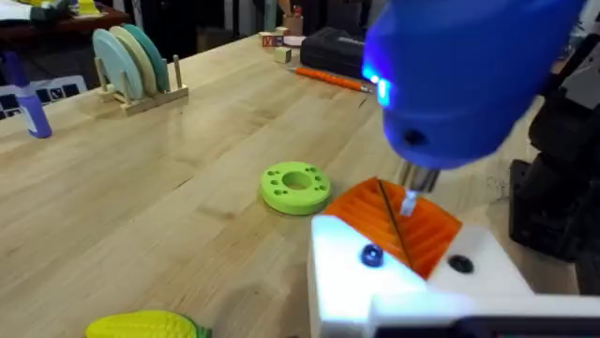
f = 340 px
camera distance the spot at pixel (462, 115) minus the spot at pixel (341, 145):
-47 centimetres
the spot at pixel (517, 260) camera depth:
39 centimetres
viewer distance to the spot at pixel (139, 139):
51 centimetres
